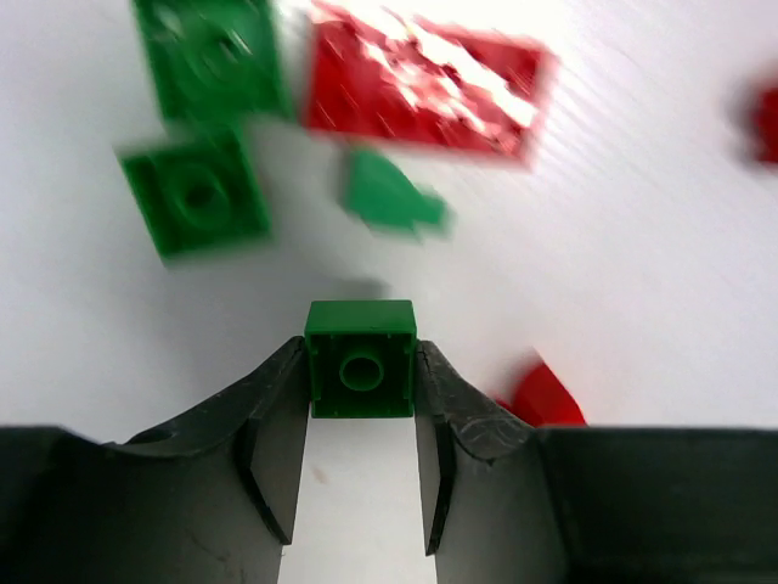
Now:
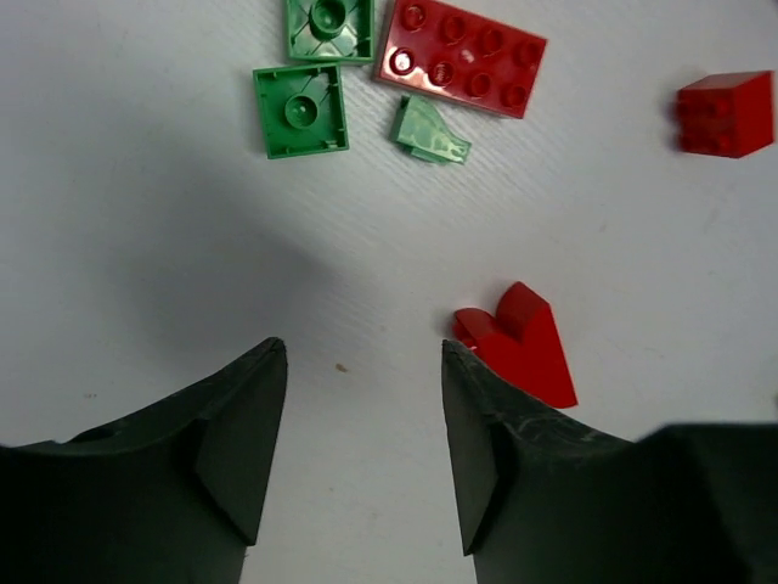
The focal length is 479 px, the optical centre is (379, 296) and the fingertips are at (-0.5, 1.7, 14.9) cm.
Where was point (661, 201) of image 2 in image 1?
[733, 237]
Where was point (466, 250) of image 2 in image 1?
[462, 331]
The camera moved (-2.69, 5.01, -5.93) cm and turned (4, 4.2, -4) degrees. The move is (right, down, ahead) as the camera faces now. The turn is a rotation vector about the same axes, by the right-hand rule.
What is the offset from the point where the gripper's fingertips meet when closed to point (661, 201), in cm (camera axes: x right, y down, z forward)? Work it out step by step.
In image 1: (733, 237)
Lens distortion: small
With the camera's turn undone = (733, 237) rotated by (-4, -4.2, 4) degrees = (682, 295)
Disparity in y = 295 − 201 = 94 px
Pixels from centre = 295 − 296 = -1 px
Depth = (focal length × move down − pixels from centre × move ahead) ÷ disparity = (479 × 5.01 − (-1) × (-5.93)) ÷ 94 = (2399.79 − 5.93) ÷ 94 = 2393.86 ÷ 94 = 25.5 cm
Right of the camera ≈ 15.2 cm
Down from the camera ≈ -5.1 cm
From the fingertips = (right, down, depth) − fingertips = (15.2, -5.1, 25.5) − (-0.5, 1.7, 14.9) = (15.7, -6.8, 10.6) cm
Is that point where the fingertips would close? no
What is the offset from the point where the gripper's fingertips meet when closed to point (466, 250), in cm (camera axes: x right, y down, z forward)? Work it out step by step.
In image 1: (462, 331)
Lens distortion: small
With the camera's turn undone = (462, 331) rotated by (-4, -4.2, 4) degrees = (423, 369)
Disparity in y = 369 − 250 = 119 px
Pixels from centre = 369 − 296 = 73 px
Depth = (focal length × move down − pixels from centre × move ahead) ÷ disparity = (479 × 5.01 − 73 × (-5.93)) ÷ 119 = (2399.79 − (-432.89)) ÷ 119 = 2832.68 ÷ 119 = 23.8 cm
Right of the camera = (x − centre x) × depth ÷ focal length = (466 − 379) × 23.8 ÷ 479 = 4.3 cm
Down from the camera = (y − centre y) × depth ÷ focal length = (250 − 296) × 23.8 ÷ 479 = -2.3 cm
From the fingertips = (right, down, depth) − fingertips = (4.3, -2.3, 23.8) − (-0.5, 1.7, 14.9) = (4.8, -4.0, 8.9) cm
Is that point where the fingertips would close? no
